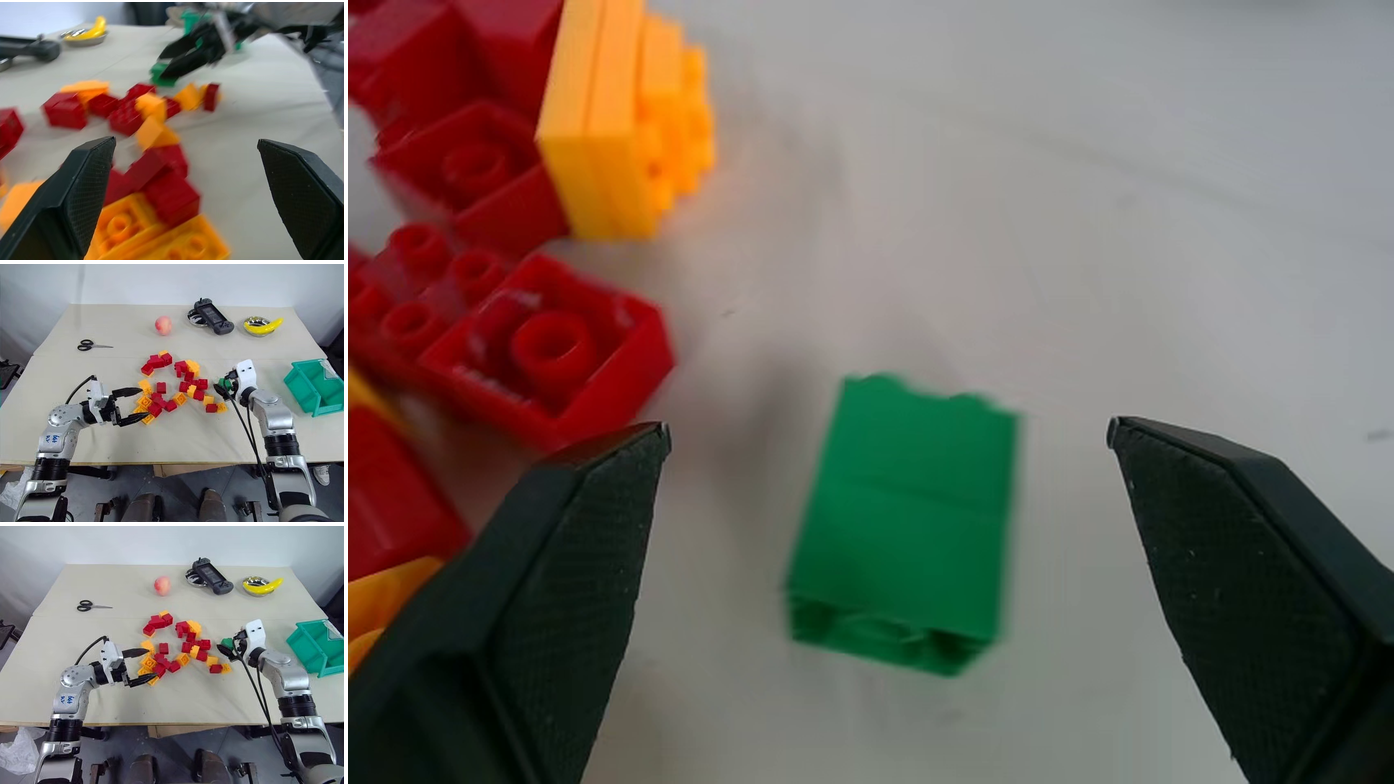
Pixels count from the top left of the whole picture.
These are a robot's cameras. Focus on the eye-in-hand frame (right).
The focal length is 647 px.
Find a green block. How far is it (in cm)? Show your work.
Position in the image: (906, 524)
Opposite edges: (879, 659), (942, 396)
Span in pixels = sqrt((942 - 879)^2 + (659 - 396)^2) = 270 px
Physical span ≈ 5.0 cm
Depth = focal length * physical span / span in pixels = 647 * 5.0 / 270 = 12.0 cm
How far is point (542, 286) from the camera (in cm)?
13.4
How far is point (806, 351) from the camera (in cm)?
15.9
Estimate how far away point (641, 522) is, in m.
0.090
